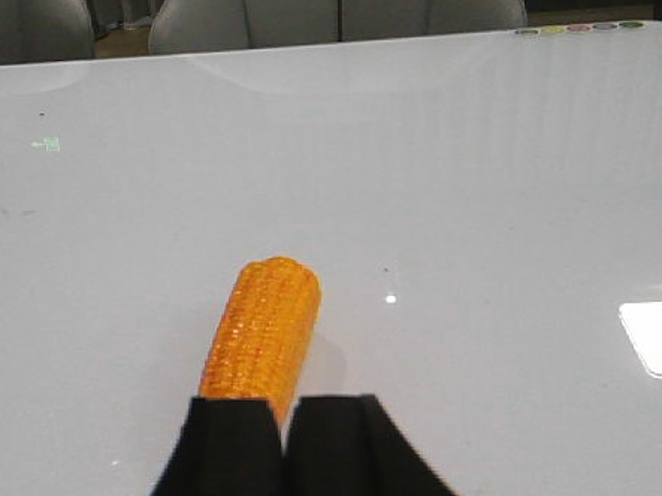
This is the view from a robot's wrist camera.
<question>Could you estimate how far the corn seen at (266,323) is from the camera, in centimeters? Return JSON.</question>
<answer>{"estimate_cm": 33.8}</answer>
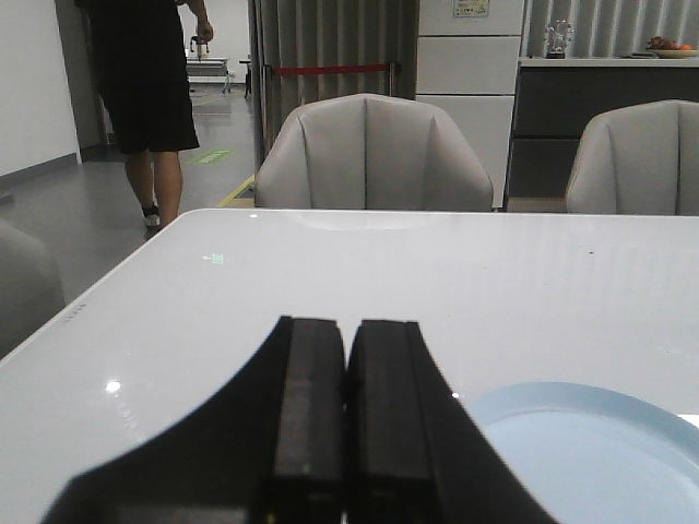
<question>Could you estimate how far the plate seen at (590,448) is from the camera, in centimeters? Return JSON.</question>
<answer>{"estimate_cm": 37.6}</answer>
